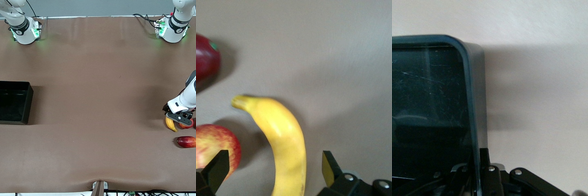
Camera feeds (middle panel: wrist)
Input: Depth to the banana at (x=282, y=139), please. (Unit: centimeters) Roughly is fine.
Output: The banana at (x=282, y=139) sits about 17 centimeters away.
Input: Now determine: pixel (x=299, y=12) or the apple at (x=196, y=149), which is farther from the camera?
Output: Looks like pixel (x=299, y=12).
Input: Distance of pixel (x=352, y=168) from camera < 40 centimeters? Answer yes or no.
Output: Yes
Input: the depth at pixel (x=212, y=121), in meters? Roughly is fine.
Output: Roughly 0.20 meters from the viewpoint.
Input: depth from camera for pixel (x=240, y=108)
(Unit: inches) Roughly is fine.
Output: The camera is 7 inches from pixel (x=240, y=108).
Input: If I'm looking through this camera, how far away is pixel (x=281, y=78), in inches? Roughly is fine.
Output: Roughly 8 inches from the viewpoint.
